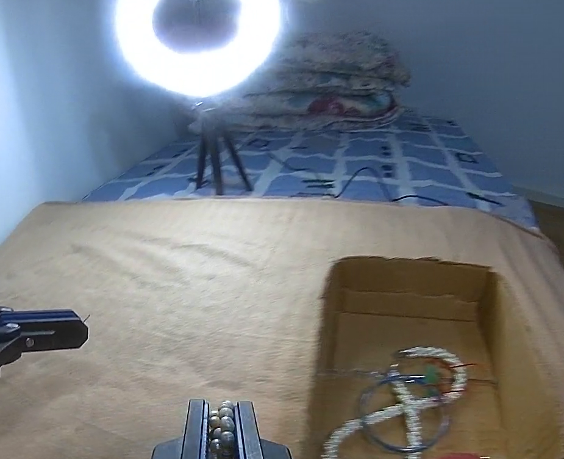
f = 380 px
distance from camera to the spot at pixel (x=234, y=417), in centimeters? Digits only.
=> 10.3
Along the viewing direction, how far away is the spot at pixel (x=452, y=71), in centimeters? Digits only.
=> 140.1
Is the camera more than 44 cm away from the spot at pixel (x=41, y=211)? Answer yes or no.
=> yes
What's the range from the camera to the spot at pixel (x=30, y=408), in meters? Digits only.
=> 0.268
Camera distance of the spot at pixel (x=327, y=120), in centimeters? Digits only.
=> 117.0
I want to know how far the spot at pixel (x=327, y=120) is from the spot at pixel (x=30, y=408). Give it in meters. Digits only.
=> 1.109
